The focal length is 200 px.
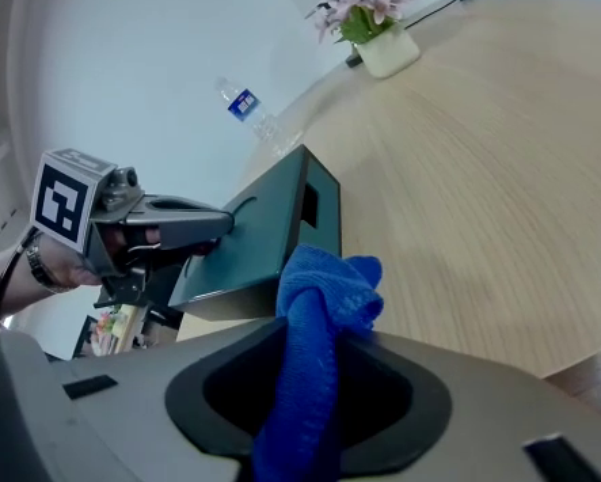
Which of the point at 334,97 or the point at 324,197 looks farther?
the point at 334,97

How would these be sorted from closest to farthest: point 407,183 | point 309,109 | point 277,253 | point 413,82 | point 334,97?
point 277,253
point 407,183
point 413,82
point 334,97
point 309,109

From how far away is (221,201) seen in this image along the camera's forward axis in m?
1.393

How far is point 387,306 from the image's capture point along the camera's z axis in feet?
0.429

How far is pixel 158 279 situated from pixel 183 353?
161.3 cm

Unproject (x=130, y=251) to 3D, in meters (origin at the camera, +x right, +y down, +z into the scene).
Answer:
(-0.166, 0.014, 0.171)

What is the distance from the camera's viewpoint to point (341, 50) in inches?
24.54

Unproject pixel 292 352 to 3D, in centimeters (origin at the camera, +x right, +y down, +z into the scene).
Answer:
(-0.4, 5.1, 8.8)

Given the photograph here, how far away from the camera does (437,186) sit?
14.2 cm

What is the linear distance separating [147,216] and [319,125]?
0.376 metres

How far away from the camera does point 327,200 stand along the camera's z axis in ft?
0.652

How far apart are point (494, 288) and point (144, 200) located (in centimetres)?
30.9

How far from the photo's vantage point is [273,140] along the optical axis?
1.435 feet

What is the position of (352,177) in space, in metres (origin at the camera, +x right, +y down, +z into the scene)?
(0.061, -0.076, 0.230)

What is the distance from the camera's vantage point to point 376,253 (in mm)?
158

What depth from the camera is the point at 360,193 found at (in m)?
0.206

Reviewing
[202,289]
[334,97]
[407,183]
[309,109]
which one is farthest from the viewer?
[309,109]

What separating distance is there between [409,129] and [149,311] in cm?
147.1

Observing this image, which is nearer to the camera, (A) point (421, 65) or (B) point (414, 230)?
(B) point (414, 230)

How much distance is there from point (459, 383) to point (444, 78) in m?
0.332

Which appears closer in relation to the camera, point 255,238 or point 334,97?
point 255,238

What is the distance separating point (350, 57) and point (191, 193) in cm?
129.4

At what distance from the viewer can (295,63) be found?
2.251ft
